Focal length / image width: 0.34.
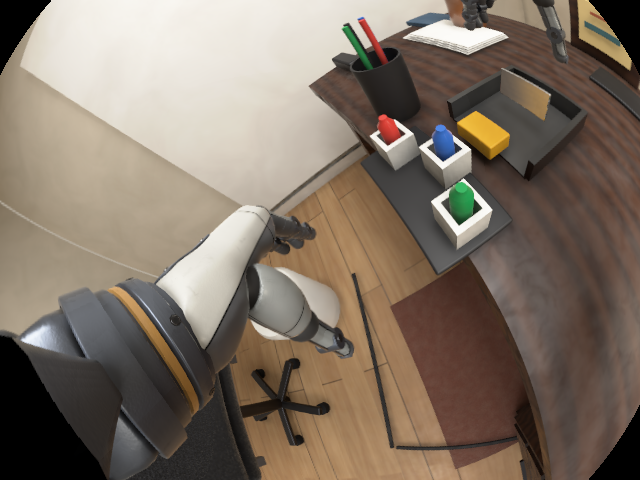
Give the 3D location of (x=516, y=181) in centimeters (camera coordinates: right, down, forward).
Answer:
(28.0, -8.3, 21.1)

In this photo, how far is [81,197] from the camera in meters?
0.822

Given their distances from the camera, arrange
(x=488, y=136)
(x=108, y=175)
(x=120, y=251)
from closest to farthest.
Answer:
(x=488, y=136) < (x=108, y=175) < (x=120, y=251)

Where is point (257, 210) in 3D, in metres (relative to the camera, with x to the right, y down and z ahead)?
(-0.038, -0.018, 0.128)

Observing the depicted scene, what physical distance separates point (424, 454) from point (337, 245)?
1258 mm

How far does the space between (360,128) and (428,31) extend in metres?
0.507

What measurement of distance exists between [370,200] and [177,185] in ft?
4.005

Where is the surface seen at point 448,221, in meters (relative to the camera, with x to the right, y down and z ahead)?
(0.139, -0.020, 0.206)

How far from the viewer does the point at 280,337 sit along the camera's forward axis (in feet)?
2.767

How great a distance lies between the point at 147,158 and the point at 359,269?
4.562 ft

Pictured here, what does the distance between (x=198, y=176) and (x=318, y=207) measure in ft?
2.658

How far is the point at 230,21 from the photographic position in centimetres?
51.8

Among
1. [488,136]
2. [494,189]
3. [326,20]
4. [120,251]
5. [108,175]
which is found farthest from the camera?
[120,251]

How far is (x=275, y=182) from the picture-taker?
1.315 m

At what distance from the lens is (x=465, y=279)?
813 millimetres

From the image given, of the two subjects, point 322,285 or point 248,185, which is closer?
point 322,285

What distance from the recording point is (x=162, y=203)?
1193 millimetres

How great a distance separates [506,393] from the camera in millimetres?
502

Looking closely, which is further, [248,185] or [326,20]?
[248,185]

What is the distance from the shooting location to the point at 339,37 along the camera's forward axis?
706 millimetres

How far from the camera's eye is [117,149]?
30.65 inches

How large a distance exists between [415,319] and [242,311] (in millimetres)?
986
